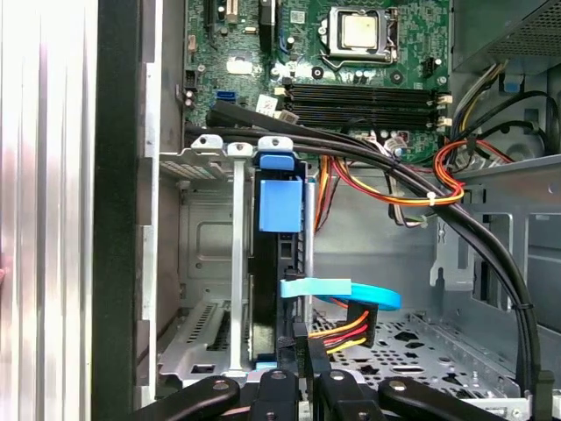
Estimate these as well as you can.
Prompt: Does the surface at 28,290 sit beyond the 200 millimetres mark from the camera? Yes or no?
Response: Yes

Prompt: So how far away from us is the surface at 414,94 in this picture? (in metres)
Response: About 0.318 metres from the camera.

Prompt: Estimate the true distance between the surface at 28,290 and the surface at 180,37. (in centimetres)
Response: Roughly 26.9 centimetres.

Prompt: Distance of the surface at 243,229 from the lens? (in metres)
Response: The surface at 243,229 sits about 0.178 metres away.

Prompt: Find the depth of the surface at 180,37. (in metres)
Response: Its depth is about 0.294 metres.

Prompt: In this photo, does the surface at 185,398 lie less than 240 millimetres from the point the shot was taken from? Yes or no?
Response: Yes

